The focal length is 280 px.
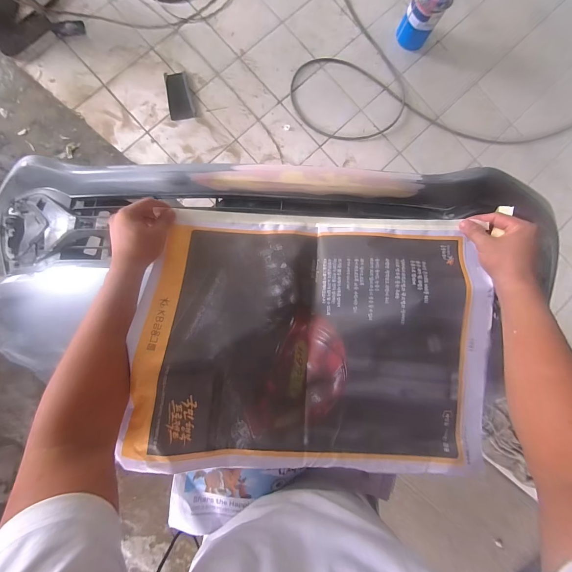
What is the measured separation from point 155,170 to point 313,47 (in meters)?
1.504

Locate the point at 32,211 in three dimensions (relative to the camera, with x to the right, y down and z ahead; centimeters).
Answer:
(-57.6, -16.9, 63.6)

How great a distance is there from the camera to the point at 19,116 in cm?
140.5

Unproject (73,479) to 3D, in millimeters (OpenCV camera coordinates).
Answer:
(-200, 183, 264)

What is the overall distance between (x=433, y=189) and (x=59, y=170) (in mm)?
698

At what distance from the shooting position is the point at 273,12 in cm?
152.9

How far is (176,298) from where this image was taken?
426 millimetres

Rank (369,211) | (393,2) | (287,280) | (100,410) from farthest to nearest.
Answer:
1. (393,2)
2. (369,211)
3. (287,280)
4. (100,410)

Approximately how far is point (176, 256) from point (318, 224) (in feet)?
0.811

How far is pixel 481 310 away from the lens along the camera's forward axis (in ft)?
1.378

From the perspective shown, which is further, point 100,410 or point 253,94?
point 253,94

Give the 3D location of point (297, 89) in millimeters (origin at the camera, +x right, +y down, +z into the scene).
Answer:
(64, -1048, 1493)

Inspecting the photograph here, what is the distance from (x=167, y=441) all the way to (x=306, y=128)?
5.051 feet

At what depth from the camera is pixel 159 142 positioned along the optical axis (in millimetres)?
1417

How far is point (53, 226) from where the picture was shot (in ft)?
1.877

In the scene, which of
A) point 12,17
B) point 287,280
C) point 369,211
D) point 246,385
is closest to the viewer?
point 246,385

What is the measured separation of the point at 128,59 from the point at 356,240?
1755mm

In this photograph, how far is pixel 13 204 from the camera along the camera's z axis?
2.202ft

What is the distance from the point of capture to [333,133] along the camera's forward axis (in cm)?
147.4

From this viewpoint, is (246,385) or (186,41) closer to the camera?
(246,385)

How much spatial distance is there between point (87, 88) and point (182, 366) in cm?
175.4

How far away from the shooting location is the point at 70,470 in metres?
0.267

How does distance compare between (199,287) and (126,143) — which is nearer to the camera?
(199,287)
